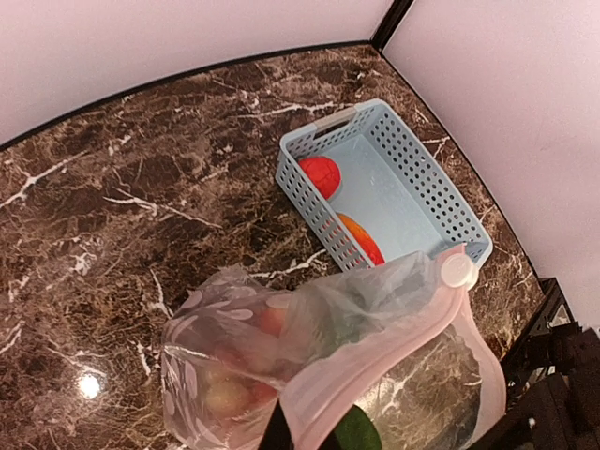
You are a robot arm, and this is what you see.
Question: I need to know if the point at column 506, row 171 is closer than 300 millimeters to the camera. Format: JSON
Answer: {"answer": false}

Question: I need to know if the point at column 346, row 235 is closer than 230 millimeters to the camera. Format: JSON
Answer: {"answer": false}

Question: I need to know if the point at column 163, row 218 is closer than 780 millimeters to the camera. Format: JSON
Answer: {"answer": true}

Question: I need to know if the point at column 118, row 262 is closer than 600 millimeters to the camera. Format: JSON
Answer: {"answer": true}

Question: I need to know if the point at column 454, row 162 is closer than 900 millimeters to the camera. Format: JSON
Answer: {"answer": true}

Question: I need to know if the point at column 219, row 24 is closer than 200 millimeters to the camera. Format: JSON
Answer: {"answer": false}

